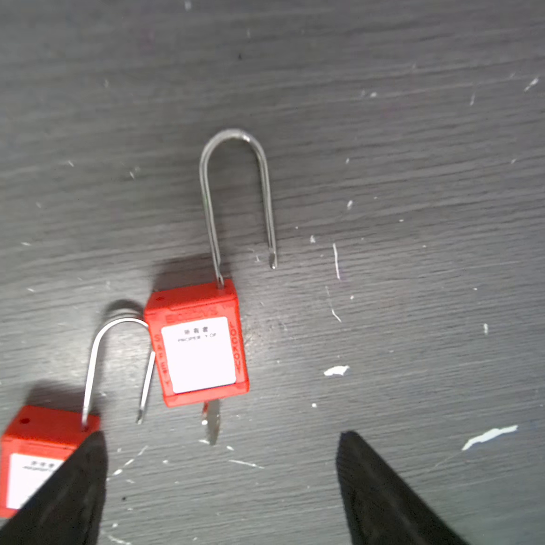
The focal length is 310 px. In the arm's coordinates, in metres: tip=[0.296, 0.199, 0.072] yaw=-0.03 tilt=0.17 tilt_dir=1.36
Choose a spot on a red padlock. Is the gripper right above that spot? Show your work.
Red padlock: pixel (190, 315)
Going straight down, the gripper lands at: (220, 359)
Offset right in the image ≈ -0.012 m
Offset up in the image ≈ 0.020 m
Image right, in the arm's axes = (cos(yaw), sin(yaw)) = (cos(-0.03), sin(-0.03)) = (1.000, -0.030)
Image up, in the arm's axes = (-sin(yaw), cos(yaw)) = (0.030, 1.000)
Move = offset right · image right + offset up · image up = -0.012 · (1.000, -0.030) + 0.020 · (0.030, 1.000) = (-0.011, 0.020) m
Target = tip + move = (0.296, 0.199) + (-0.011, 0.020) = (0.285, 0.219) m
Length of the move = √((-0.011)² + 0.020²) = 0.023 m
Lined up (within 0.02 m)? 0.023 ≥ 0.02, so no
